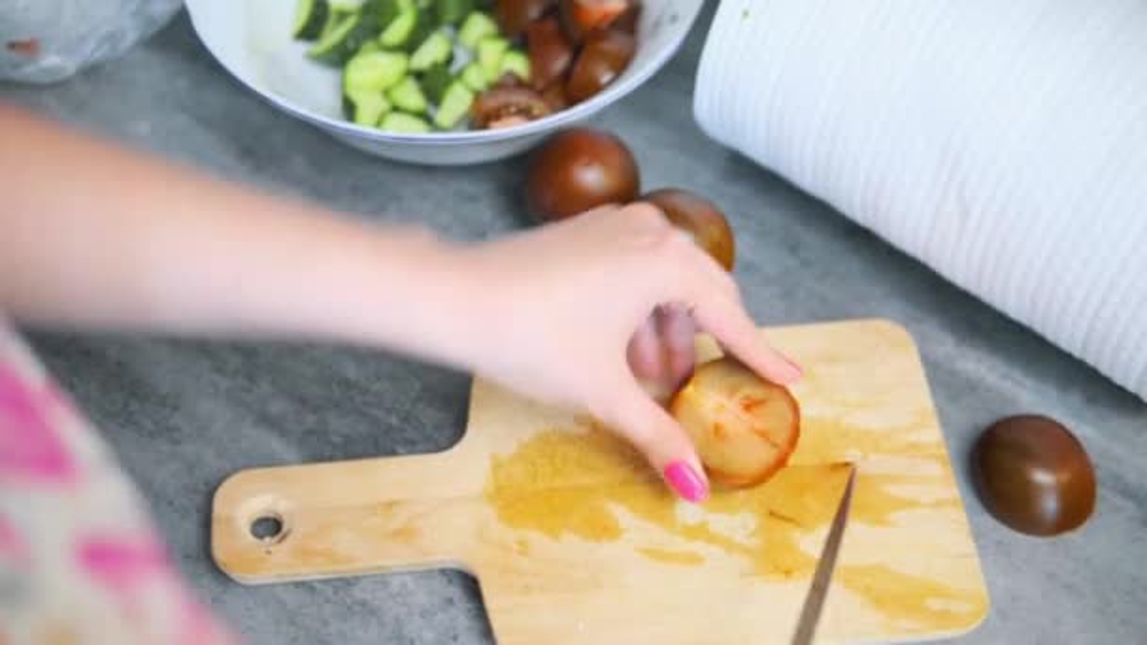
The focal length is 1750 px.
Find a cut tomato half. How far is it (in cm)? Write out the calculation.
Pixel: (738, 421)
Edge pixels: (693, 374), (780, 468)
Size in pixels = sqrt((780 - 693)**2 + (468 - 374)**2) = 128 px
Real size ~ 4.7 cm
Distance from the camera = focal length * real size / size in pixels = 1750 * 4.7 / 128 = 64.3 cm
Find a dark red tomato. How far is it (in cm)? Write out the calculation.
Pixel: (1034, 476)
Edge pixels: (983, 432), (1085, 519)
Size in pixels = sqrt((1085 - 983)**2 + (519 - 432)**2) = 134 px
Real size ~ 5.0 cm
Distance from the camera = focal length * real size / size in pixels = 1750 * 5.0 / 134 = 65.3 cm
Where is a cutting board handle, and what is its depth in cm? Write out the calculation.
Pixel: (346, 517)
Edge pixels: (212, 532), (476, 504)
Size in pixels = sqrt((476 - 212)**2 + (532 - 504)**2) = 265 px
Real size ~ 10.0 cm
Distance from the camera = focal length * real size / size in pixels = 1750 * 10.0 / 265 = 66.0 cm
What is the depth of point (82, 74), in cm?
83.0
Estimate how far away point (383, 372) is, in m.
0.712
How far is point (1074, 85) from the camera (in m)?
0.634
